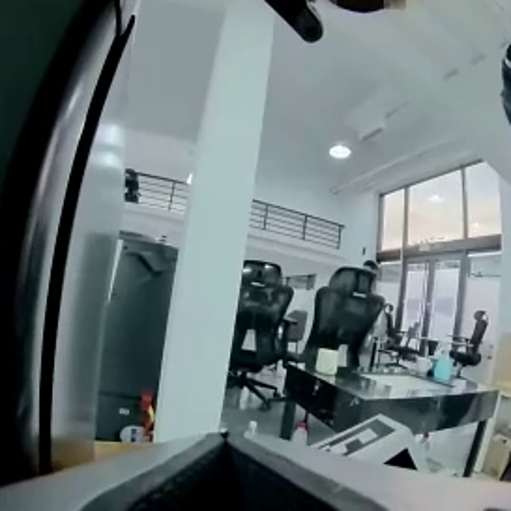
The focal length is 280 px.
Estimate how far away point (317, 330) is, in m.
1.82
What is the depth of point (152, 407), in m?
1.32
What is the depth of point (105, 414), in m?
1.29
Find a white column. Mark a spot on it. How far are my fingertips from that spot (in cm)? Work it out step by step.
Where the fingertips would meet: at (238, 426), depth ≈ 11.0 cm
White column: at (225, 234), depth ≈ 95.8 cm
Ahead = object depth - fingertip depth = 95.8 - 11.0 = 84.8 cm
Right of the fingertips ≈ 1.3 cm
Down from the fingertips ≈ -26.7 cm
Straight-line distance = √(ahead² + right² + down²) = √(84.8² + 1.3² + (-26.7)²) = 88.9 cm
